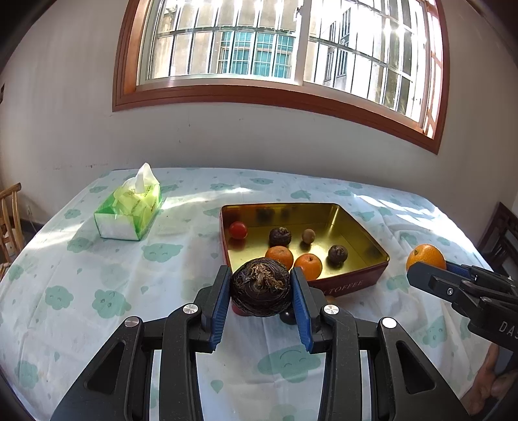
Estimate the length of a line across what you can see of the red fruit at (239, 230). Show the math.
Physical size ≈ 3.2 cm
Edges: (228, 228), (247, 233)
Apparent size = √((247 - 228)² + (233 - 228)²) = 20 px
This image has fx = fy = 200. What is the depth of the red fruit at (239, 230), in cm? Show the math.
Distance = focal length · physical size / apparent size = 200 · 3.2 / 20 = 32.0 cm
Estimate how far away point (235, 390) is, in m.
0.136
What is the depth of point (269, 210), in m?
0.358
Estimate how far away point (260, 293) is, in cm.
10.2
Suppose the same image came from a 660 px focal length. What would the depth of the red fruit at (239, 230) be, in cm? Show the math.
Distance = focal length · physical size / apparent size = 660 · 3.2 / 20 = 105.6 cm
